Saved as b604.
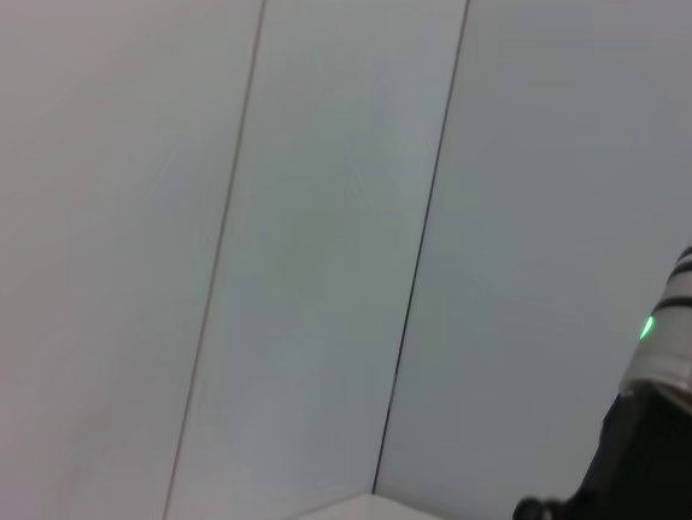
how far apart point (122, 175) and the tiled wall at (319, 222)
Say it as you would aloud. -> two hundred thirty-four millimetres
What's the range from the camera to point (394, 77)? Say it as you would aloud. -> seven hundred thirty-five millimetres
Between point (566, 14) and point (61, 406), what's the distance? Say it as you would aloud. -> six hundred sixty-six millimetres
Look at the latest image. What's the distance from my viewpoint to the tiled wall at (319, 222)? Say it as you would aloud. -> six hundred fifty-eight millimetres
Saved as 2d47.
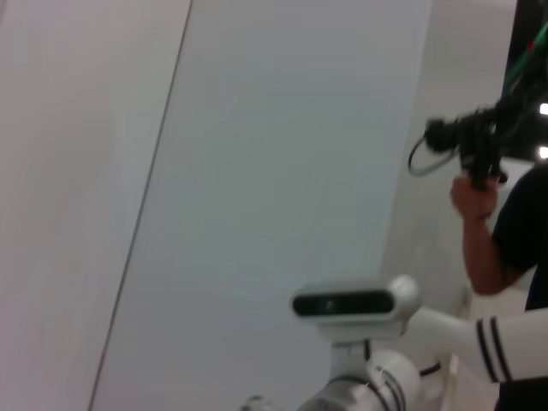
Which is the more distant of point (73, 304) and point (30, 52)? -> point (73, 304)
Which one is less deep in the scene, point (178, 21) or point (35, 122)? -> point (35, 122)
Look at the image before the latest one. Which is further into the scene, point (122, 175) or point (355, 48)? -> point (355, 48)
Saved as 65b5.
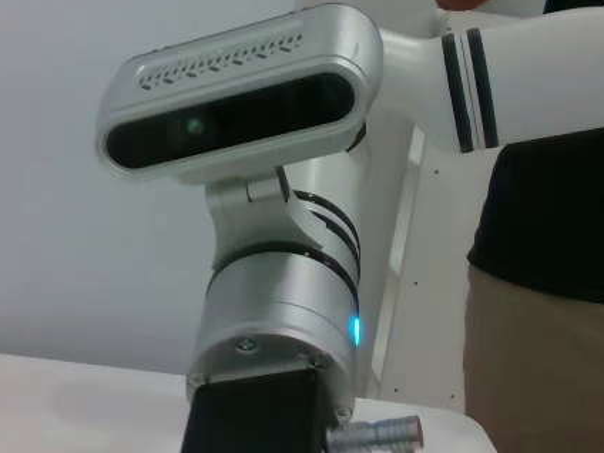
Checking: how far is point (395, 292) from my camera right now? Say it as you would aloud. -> one thousand five hundred ninety-one millimetres
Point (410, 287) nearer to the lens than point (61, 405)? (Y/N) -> N
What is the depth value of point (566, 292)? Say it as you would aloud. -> eight hundred thirty millimetres
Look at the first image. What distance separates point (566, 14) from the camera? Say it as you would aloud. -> eight hundred twenty-four millimetres
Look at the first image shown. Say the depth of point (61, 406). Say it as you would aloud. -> four hundred forty-three millimetres
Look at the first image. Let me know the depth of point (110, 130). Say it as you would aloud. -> four hundred forty-two millimetres
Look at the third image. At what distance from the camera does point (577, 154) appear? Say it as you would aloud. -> seven hundred eighty-three millimetres
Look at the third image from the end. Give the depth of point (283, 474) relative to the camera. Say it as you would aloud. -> six hundred eighty-four millimetres
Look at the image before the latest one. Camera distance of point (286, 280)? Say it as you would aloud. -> seven hundred sixty-six millimetres
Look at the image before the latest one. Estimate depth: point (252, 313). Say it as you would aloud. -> seven hundred sixty-five millimetres
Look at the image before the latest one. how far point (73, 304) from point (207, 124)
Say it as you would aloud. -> three hundred twenty-two millimetres
